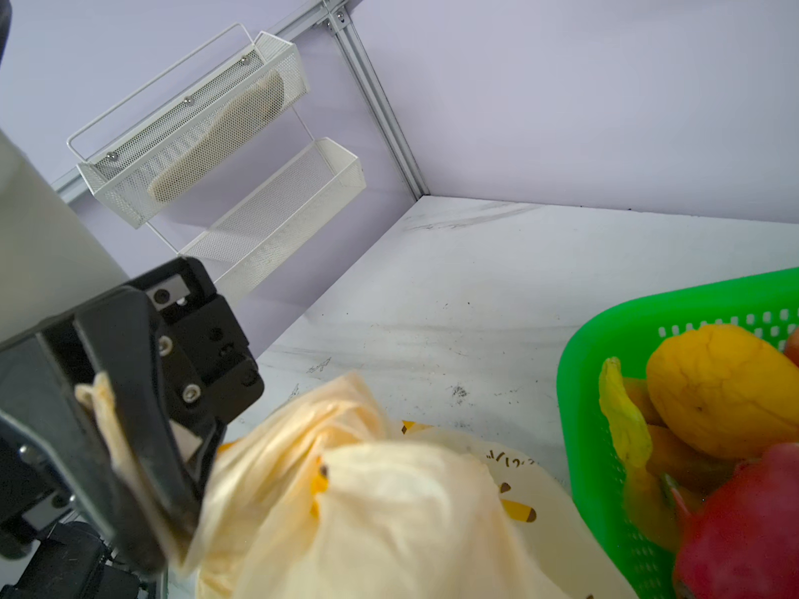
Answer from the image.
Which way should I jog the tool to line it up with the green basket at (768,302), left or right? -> Right
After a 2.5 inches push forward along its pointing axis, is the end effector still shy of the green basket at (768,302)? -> Yes
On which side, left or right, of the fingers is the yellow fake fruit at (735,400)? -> Right
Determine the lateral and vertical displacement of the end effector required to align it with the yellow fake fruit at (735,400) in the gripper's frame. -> Right by 0.177 meters, down by 0.031 meters
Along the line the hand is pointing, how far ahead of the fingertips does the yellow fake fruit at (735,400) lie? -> About 0.059 meters
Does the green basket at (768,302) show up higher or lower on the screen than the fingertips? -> Higher
